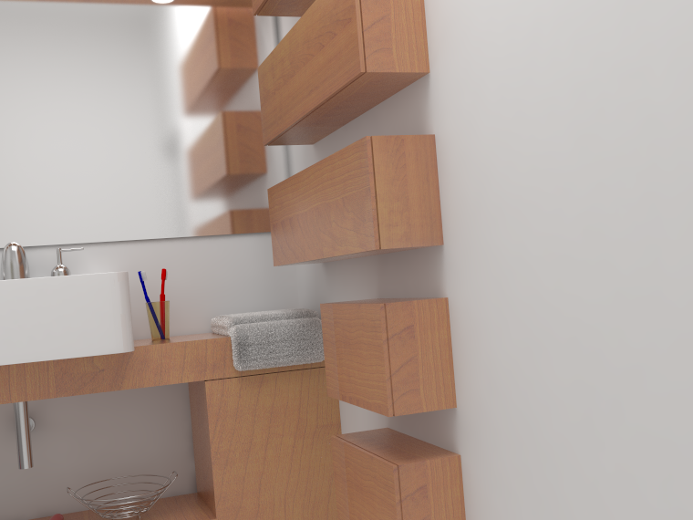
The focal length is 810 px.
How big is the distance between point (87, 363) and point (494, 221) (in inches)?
51.4

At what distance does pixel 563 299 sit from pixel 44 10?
6.70 feet

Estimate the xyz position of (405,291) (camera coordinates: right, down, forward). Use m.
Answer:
(0.15, 0.08, 2.01)

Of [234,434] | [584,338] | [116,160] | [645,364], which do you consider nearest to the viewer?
[645,364]

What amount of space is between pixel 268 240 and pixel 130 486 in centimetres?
96

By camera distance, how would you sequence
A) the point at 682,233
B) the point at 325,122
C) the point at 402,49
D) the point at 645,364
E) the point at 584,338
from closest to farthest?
the point at 682,233 < the point at 645,364 < the point at 584,338 < the point at 402,49 < the point at 325,122

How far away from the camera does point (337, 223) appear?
195 cm

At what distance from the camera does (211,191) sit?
110 inches

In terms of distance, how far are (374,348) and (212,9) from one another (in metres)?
1.58

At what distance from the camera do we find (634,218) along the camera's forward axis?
3.97 ft

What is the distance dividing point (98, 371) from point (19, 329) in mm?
307

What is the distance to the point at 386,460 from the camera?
1799 mm

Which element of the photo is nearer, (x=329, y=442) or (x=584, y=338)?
(x=584, y=338)

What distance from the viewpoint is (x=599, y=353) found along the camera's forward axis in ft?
4.28

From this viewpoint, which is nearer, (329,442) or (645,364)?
(645,364)

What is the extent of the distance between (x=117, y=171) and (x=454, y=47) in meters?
1.41

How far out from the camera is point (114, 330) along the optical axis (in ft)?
7.03

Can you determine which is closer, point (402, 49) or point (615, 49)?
point (615, 49)

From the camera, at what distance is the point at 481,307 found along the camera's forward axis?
5.43ft

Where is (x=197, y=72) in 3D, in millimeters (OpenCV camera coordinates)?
(-514, -645, 2799)

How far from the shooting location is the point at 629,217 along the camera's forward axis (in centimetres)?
122

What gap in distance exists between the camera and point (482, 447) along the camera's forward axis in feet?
5.54

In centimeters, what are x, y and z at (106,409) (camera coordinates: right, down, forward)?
(-80, 49, 265)
